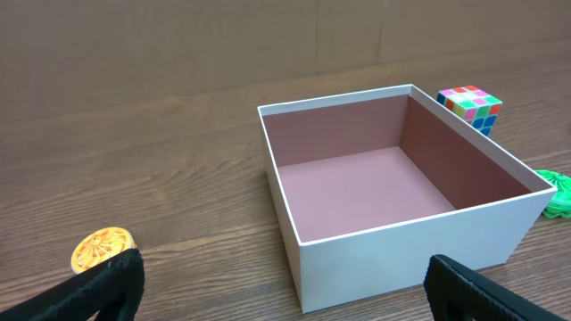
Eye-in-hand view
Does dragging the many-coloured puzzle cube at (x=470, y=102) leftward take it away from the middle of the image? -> No.
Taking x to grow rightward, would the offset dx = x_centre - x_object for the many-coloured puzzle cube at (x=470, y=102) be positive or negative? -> Negative.
